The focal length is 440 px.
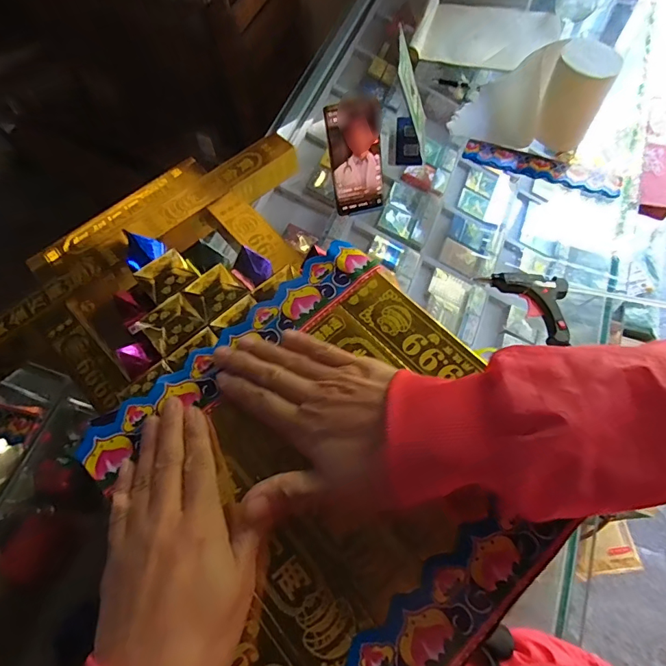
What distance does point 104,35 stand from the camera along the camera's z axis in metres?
1.213

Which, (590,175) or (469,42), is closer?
(590,175)

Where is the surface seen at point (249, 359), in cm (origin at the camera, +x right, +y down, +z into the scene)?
(-6.0, 1.9, 31.6)

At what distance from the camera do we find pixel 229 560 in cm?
24.6

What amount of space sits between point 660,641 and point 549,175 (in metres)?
1.146

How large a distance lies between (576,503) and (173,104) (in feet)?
4.744

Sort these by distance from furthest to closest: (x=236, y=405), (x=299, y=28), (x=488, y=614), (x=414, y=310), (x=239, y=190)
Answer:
(x=299, y=28) → (x=239, y=190) → (x=414, y=310) → (x=236, y=405) → (x=488, y=614)

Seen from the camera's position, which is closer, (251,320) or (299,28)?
(251,320)

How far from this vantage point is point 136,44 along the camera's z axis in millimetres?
1208

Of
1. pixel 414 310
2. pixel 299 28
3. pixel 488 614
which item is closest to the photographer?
pixel 488 614

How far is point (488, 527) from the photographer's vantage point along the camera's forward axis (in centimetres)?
27.1

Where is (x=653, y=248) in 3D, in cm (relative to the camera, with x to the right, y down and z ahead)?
(63.1, -16.7, 87.5)

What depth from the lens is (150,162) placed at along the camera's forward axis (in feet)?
4.639

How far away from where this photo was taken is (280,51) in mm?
1095

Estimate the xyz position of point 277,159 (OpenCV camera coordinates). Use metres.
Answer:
(-0.068, -0.215, 0.551)

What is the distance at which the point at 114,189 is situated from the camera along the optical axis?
147.2 centimetres

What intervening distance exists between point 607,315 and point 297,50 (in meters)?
0.978

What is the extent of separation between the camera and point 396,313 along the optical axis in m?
0.340

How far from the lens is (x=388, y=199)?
0.820m

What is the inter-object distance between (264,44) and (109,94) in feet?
1.872

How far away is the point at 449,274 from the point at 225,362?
565 mm

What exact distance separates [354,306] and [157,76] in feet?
4.152

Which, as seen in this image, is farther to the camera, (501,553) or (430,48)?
(430,48)
